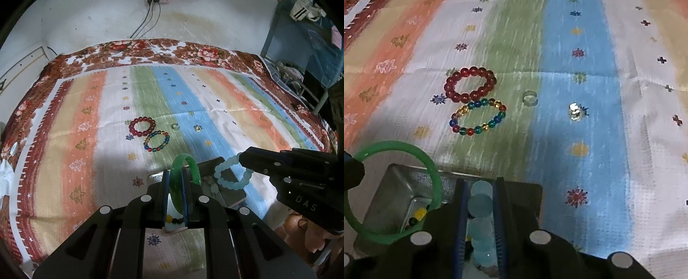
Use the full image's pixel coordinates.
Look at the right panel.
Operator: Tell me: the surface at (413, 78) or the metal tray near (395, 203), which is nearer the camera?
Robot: The metal tray near (395, 203).
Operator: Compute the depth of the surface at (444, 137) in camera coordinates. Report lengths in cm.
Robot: 32.2 cm.
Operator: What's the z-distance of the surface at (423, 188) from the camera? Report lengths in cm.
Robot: 25.4 cm.
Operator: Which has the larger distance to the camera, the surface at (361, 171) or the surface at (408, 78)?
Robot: The surface at (408, 78).
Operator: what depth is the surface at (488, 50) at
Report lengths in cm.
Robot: 41.3 cm.
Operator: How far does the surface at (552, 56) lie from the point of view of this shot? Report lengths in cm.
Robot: 39.5 cm.
